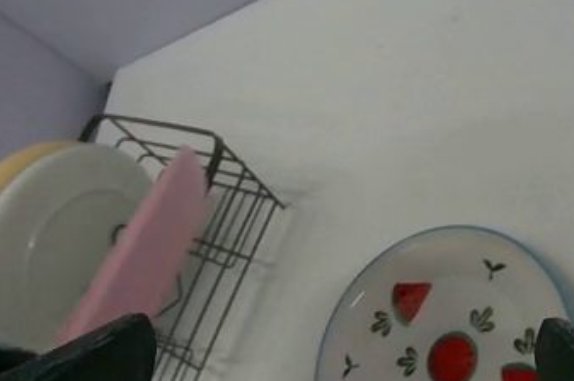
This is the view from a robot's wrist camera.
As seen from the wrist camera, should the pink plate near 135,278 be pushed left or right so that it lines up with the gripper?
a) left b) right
b)
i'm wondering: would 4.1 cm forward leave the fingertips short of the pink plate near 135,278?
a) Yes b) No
a)
